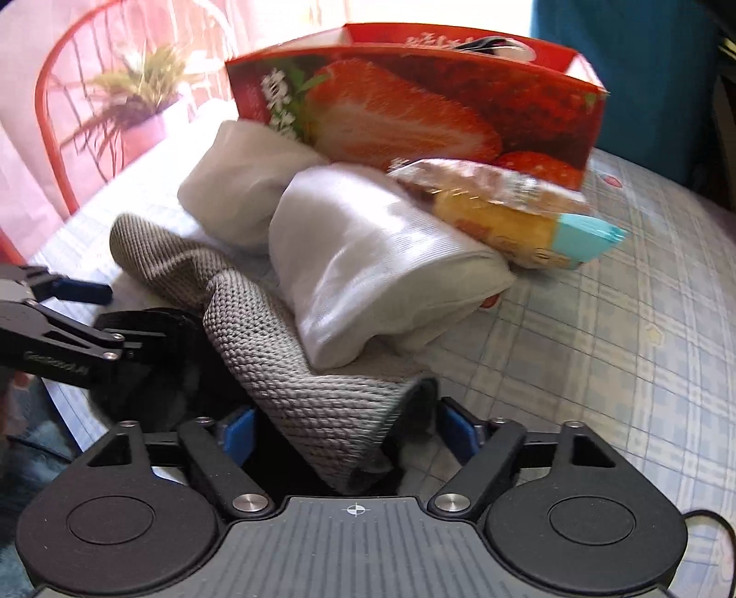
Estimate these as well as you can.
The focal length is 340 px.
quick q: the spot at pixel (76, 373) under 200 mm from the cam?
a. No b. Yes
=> b
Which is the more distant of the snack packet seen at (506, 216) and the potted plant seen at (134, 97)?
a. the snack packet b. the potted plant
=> b
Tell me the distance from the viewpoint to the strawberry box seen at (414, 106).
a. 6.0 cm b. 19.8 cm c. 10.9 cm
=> b
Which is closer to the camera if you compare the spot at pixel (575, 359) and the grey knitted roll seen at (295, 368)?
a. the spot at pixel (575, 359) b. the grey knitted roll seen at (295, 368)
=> b
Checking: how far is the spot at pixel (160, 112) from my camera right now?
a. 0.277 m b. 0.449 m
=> b
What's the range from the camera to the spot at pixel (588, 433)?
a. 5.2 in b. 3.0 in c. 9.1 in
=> b
